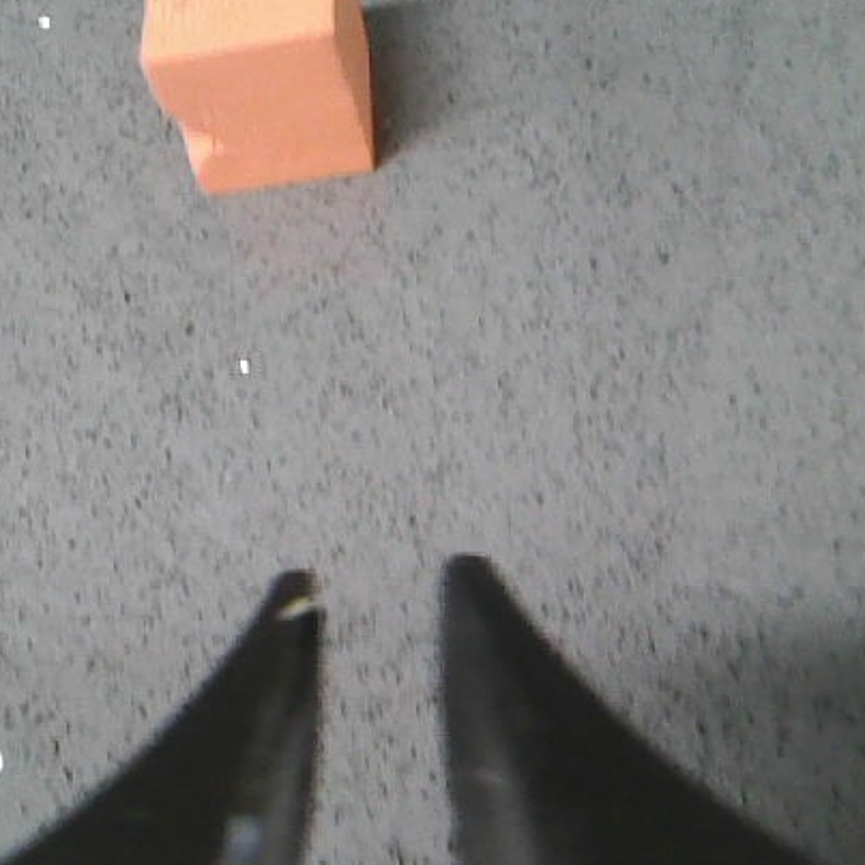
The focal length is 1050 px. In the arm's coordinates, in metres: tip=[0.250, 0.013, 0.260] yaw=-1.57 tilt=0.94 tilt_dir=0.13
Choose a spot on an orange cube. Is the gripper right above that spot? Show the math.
Orange cube: at (256, 41)
Where the gripper would land: (529, 846)
Error right in the image: about -0.053 m
Error up in the image: about 0.205 m
Image right, in the arm's axes = (cos(yaw), sin(yaw)) = (cos(-1.57), sin(-1.57)) = (0.001, -1.000)
Image up, in the arm's axes = (-sin(yaw), cos(yaw)) = (1.000, 0.001)
Move = error right * image right + error up * image up = -0.053 * (0.001, -1.000) + 0.205 * (1.000, 0.001) = (0.205, 0.053) m
Goal = tip + move = (0.250, 0.013) + (0.205, 0.053) = (0.455, 0.066) m
Distance to move = sqrt(0.205^2 + 0.053^2) = 0.212 m
Lined up (within 0.02 m)? 0.212 >= 0.02, so no
